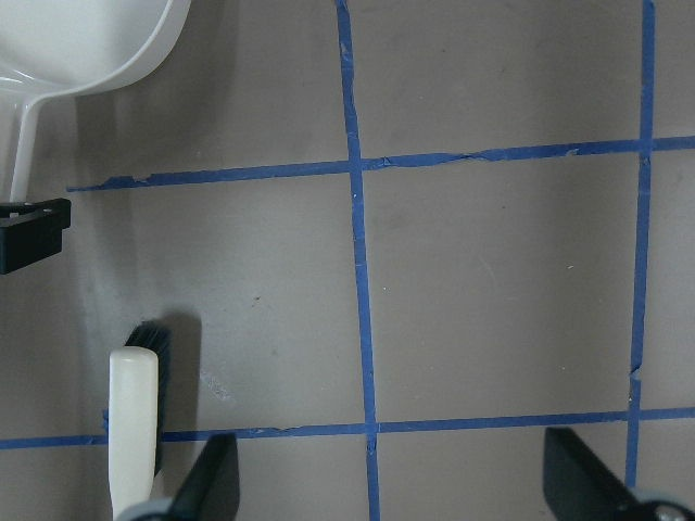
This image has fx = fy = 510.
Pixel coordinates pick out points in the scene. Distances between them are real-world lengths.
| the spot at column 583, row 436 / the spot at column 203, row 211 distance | 15.7 inches |
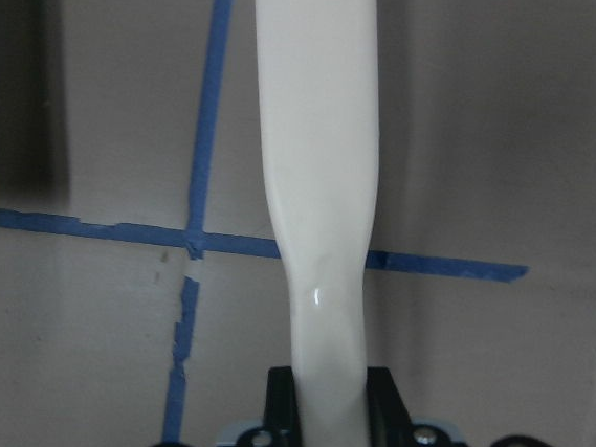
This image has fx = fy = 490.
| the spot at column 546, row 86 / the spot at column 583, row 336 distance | 5.9 inches |
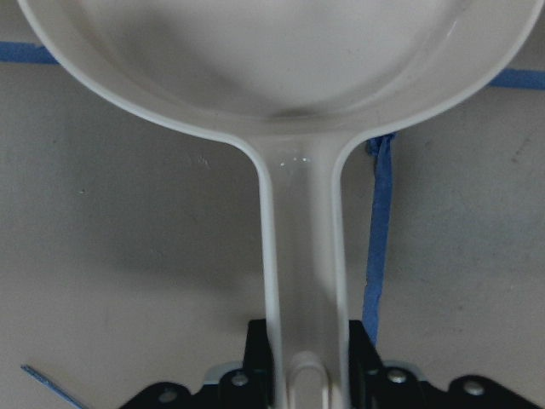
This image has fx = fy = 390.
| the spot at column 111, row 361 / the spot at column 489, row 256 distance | 8.9 inches |
